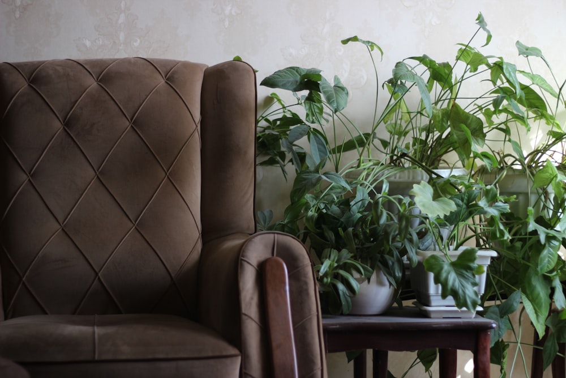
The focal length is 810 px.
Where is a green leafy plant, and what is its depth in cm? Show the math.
Position in the image: (455, 232)
Endpoints: (457, 176), (461, 308)
Span in the image = √((461 - 457)² + (308 - 176)²) = 132 px
True span ≈ 34.6 cm
Distance = focal length · true span / span in the image = 810 · 34.6 / 132 = 212.3 cm
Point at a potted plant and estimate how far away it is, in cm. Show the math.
Position in the image: (351, 235)
Endpoints: (303, 170), (394, 298)
Span in the image = √((394 - 303)² + (298 - 170)²) = 157 px
True span ≈ 42.3 cm
Distance = focal length · true span / span in the image = 810 · 42.3 / 157 = 218.2 cm
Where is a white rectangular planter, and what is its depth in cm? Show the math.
Position in the image: (433, 289)
Endpoints: (411, 288), (496, 255)
Span in the image = √((496 - 411)² + (288 - 255)²) = 91 px
True span ≈ 23.7 cm
Distance = focal length · true span / span in the image = 810 · 23.7 / 91 = 211.0 cm
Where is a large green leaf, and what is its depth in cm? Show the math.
Position in the image: (536, 298)
Endpoints: (531, 267), (541, 336)
Span in the image = √((541 - 531)² + (336 - 267)²) = 70 px
True span ≈ 19.4 cm
Distance = focal length · true span / span in the image = 810 · 19.4 / 70 = 224.5 cm
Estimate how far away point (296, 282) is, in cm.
190.6
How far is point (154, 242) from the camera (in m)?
2.283
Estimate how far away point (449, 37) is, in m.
2.770
